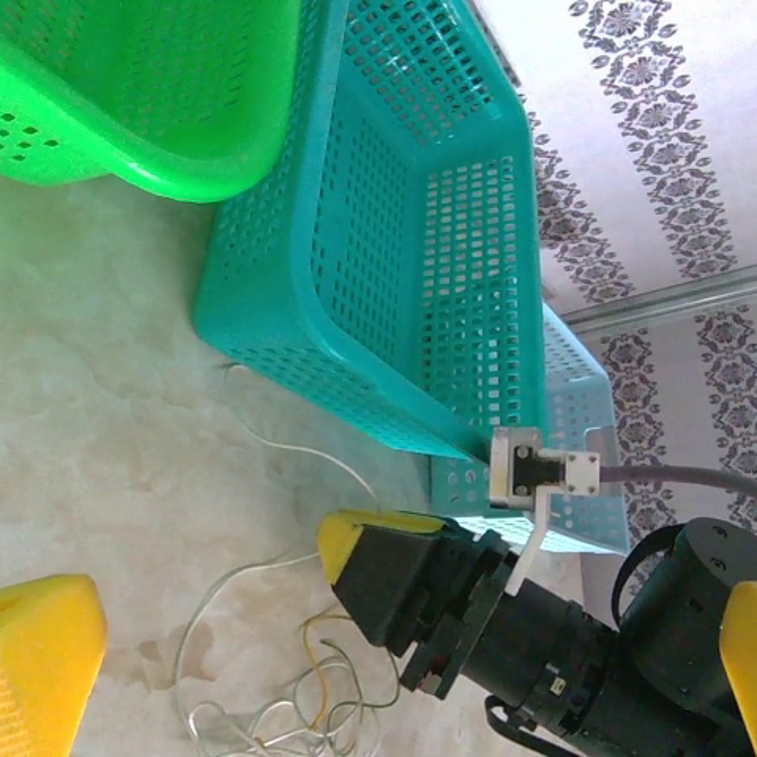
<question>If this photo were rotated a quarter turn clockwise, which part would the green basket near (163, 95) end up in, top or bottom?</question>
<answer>Top</answer>
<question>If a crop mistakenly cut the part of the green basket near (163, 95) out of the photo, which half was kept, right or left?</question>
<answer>Right</answer>
